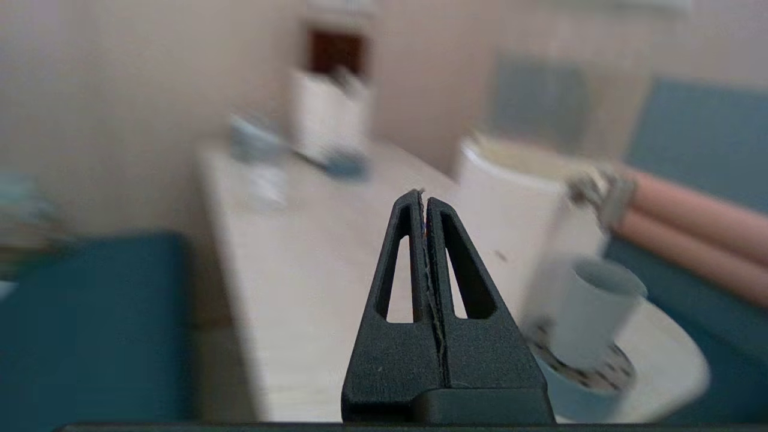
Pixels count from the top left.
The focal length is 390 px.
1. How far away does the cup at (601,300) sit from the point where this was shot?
39.2 cm.
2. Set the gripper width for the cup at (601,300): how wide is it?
6.4 cm.
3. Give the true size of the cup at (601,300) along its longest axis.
12.5 cm.
